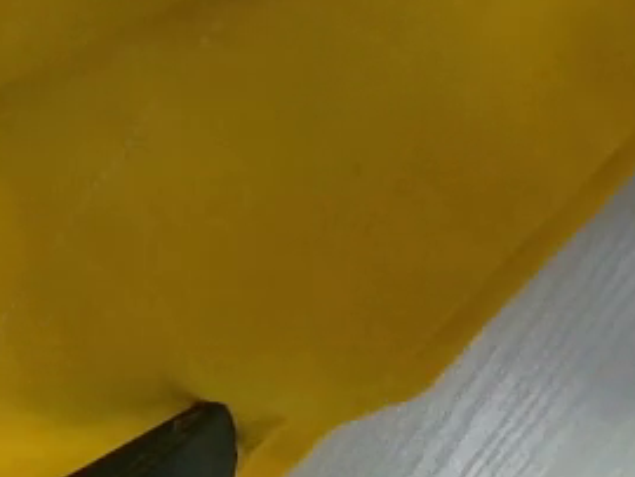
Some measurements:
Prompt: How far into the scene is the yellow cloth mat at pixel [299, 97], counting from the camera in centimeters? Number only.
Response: 11.6

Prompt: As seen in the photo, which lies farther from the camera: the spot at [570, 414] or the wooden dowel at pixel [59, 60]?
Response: Not in the image

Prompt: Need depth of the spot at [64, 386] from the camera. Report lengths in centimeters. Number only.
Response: 15.0

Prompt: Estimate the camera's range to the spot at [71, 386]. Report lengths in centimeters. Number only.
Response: 15.0

